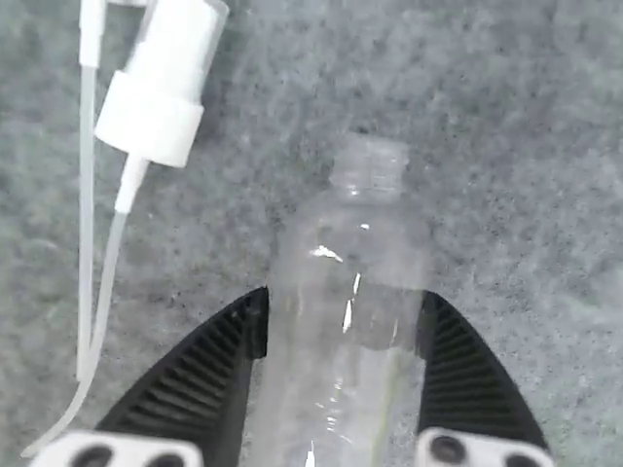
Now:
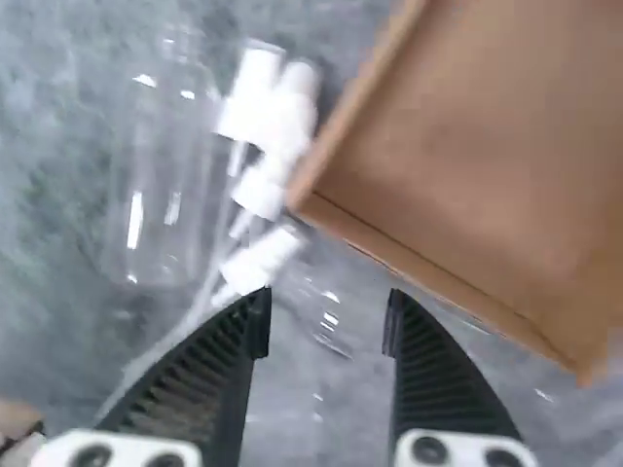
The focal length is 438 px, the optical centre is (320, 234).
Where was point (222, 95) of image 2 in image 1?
out of view
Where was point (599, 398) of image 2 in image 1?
out of view
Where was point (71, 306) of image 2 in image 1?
out of view
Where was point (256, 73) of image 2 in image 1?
out of view
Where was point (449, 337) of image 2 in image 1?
on the gripper
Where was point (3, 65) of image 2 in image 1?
out of view
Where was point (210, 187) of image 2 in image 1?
out of view
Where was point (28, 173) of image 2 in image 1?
out of view
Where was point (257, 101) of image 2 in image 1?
out of view
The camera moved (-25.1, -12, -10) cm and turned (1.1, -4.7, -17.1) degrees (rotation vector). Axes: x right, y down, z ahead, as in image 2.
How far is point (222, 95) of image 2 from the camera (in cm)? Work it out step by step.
Same point in image 1: out of view, so can't triangulate
Estimated depth ≈ 20.2 cm
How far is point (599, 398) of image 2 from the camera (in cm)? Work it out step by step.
Same point in image 1: out of view, so can't triangulate
Estimated depth ≈ 23.7 cm
